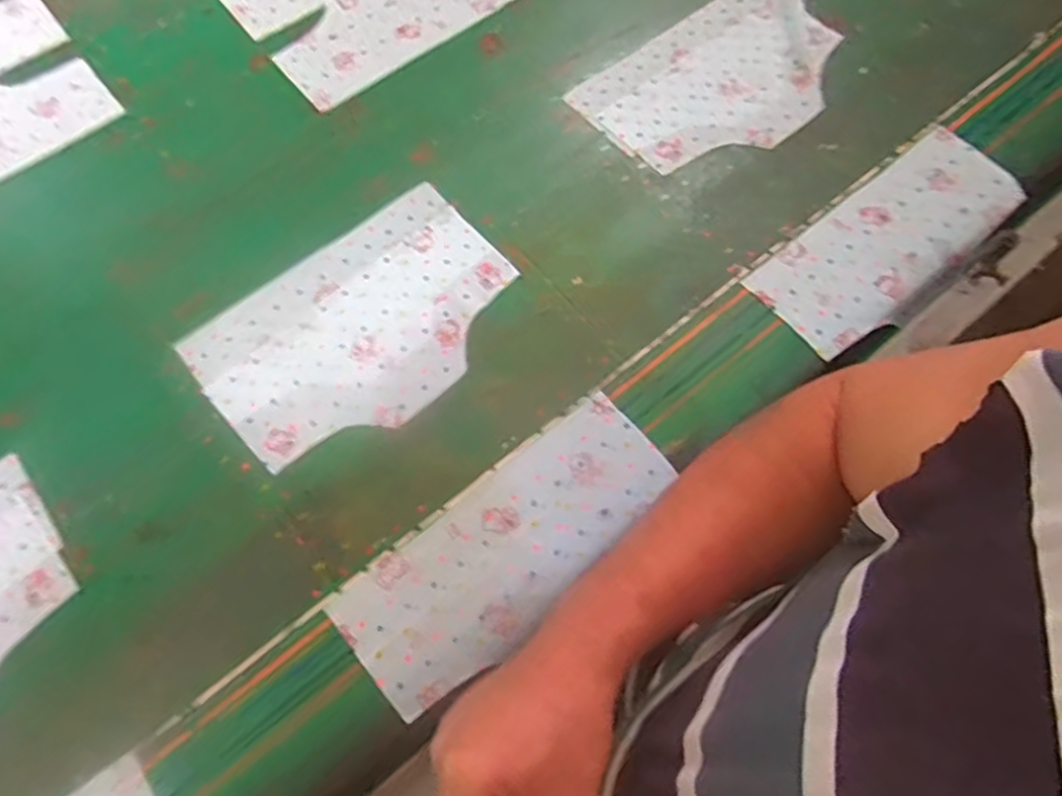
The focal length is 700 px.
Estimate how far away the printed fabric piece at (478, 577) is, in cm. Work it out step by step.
Edges: (364, 669), (651, 441)
Actual span ≈ 32.9 cm
Span in pixels = sqrt((651 - 364)^2 + (669 - 441)^2) = 367 px
Distance from the camera = focal length * actual span / span in pixels = 700 * 32.9 / 367 = 62.8 cm
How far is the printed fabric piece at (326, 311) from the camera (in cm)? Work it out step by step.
Edges: (230, 425), (497, 249)
Actual span ≈ 33.1 cm
Span in pixels = sqrt((497 - 230)^2 + (425 - 249)^2) = 320 px
Distance from the camera = focal length * actual span / span in pixels = 700 * 33.1 / 320 = 72.4 cm
